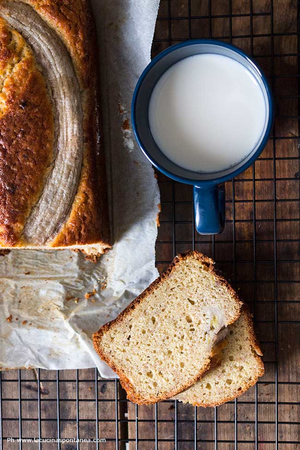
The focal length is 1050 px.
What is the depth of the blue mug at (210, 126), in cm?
67.5
